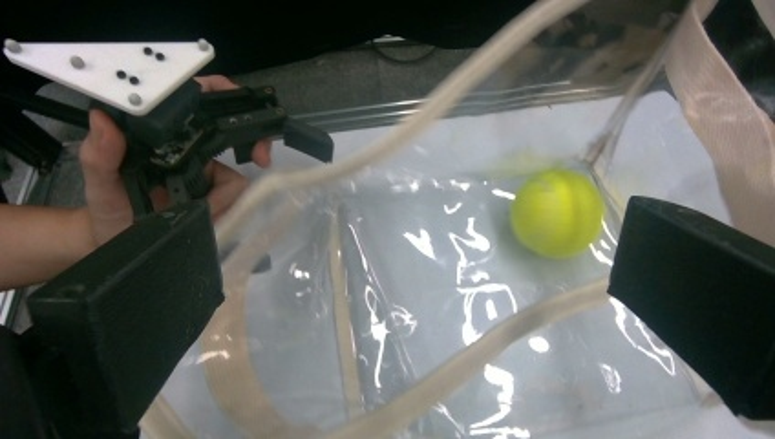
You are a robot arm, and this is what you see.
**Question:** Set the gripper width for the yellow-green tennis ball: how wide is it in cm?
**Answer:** 6.8

